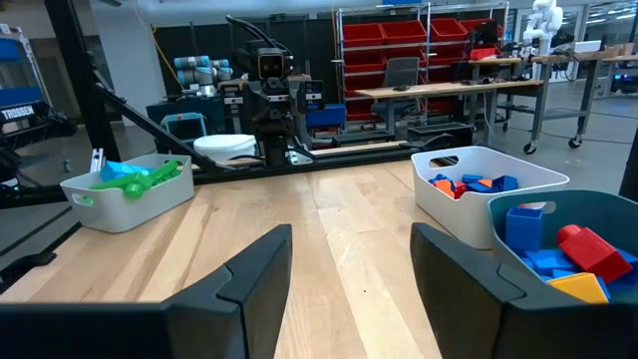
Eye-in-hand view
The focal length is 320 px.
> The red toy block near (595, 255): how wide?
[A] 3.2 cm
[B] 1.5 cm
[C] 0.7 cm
A
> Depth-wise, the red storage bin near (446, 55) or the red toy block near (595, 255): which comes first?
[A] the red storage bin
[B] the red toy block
B
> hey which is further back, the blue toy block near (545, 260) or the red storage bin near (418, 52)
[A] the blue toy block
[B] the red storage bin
B
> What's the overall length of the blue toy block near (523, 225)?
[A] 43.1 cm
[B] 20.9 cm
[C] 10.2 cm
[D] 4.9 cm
D
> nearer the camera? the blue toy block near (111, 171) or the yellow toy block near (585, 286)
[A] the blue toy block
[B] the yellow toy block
B
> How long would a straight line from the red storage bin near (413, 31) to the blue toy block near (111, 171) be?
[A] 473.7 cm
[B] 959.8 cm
A
